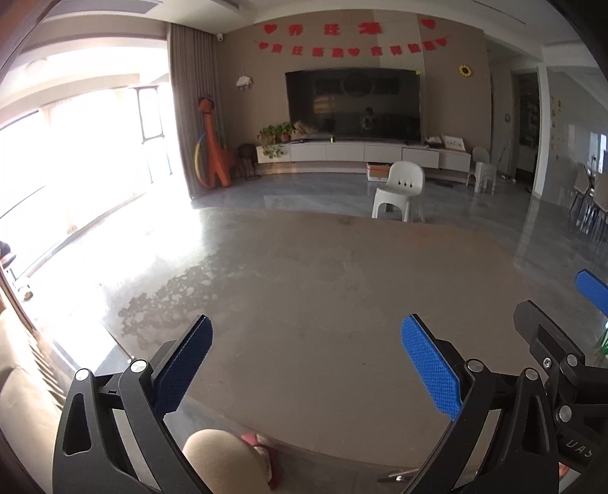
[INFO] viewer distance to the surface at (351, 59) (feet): 6.7
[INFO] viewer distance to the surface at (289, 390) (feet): 0.9
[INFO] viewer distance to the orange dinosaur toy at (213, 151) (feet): 8.4
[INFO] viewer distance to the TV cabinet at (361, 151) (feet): 8.1
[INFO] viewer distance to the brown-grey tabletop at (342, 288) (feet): 1.5
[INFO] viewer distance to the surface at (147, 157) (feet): 10.4
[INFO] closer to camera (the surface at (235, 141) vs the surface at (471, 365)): surface at (471, 365)
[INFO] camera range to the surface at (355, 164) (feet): 8.7
